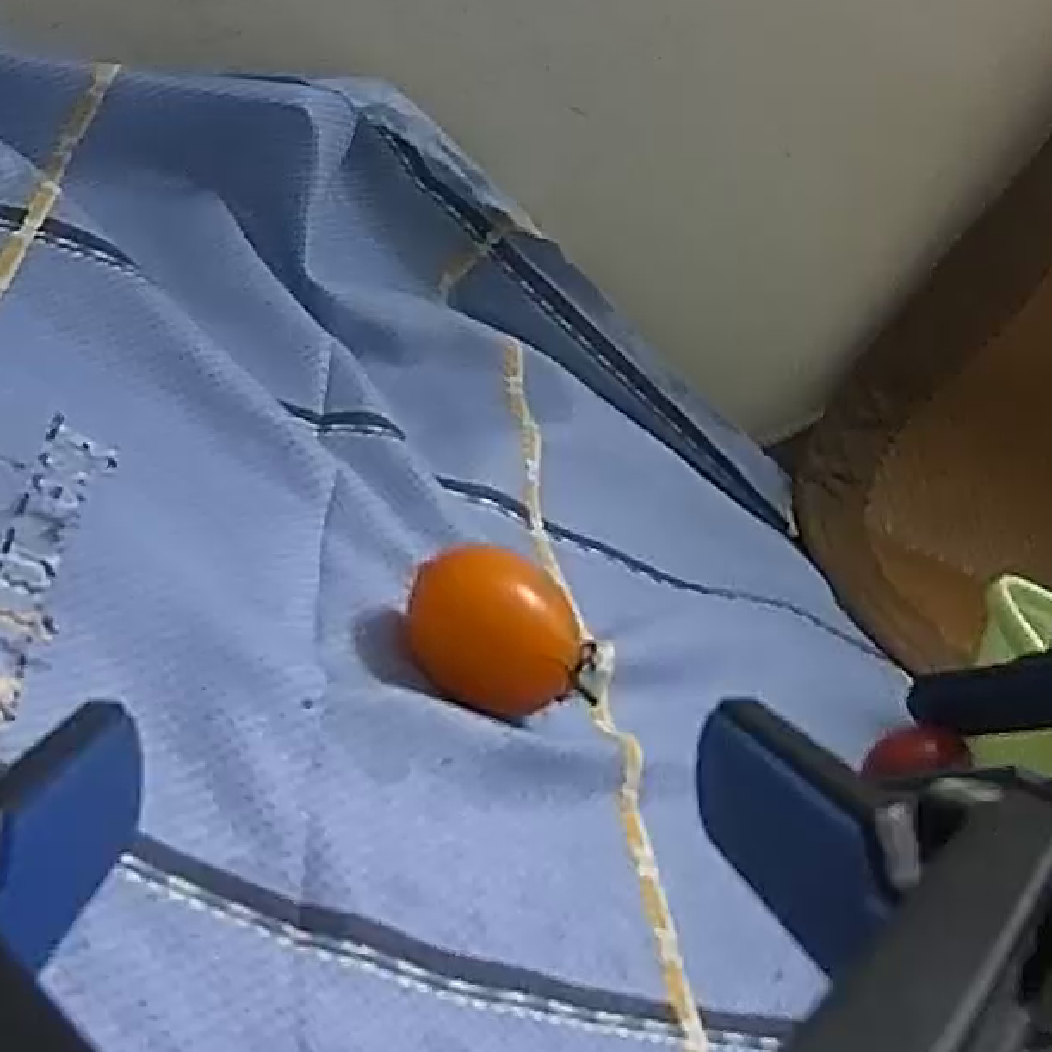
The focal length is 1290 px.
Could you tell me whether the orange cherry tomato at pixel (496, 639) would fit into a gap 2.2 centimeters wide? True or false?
False
